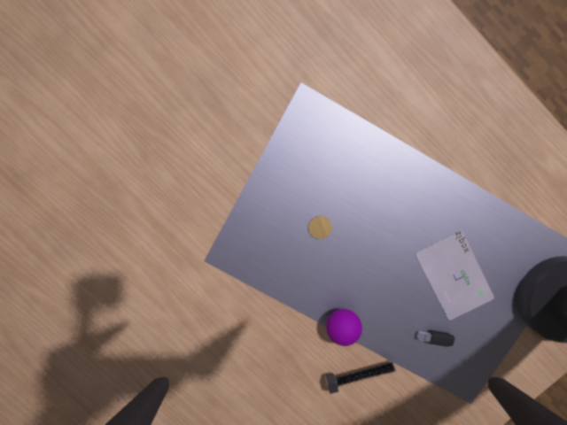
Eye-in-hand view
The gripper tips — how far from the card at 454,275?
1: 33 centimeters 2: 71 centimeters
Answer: 1
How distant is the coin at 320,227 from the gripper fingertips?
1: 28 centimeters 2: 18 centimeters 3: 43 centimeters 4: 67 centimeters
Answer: 1
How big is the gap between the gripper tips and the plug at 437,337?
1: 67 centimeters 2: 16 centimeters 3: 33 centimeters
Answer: 3
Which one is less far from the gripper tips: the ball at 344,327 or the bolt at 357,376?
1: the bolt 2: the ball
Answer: 2
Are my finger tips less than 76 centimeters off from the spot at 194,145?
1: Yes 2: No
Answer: 1
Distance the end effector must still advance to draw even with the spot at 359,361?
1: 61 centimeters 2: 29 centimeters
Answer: 2
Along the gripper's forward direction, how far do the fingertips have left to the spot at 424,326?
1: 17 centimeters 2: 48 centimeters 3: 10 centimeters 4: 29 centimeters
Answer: 4
